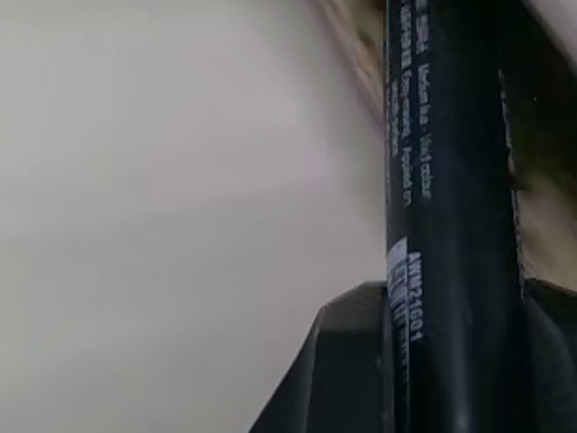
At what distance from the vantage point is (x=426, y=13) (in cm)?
10.5

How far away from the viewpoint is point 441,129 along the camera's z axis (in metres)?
0.099

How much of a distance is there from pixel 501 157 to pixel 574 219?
0.057 ft

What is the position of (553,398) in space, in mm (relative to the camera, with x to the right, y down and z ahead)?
(27, 19, 73)

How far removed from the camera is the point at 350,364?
7.2 centimetres

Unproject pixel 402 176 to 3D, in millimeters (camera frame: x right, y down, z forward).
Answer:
(15, -5, 99)

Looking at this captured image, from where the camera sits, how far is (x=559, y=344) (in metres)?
0.074

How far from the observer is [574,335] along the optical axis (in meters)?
0.074

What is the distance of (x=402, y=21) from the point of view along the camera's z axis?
0.350 ft

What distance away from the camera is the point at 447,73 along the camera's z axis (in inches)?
3.99

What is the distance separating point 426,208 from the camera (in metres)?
0.095

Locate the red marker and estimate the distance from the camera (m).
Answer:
(441, 213), 0.093 m
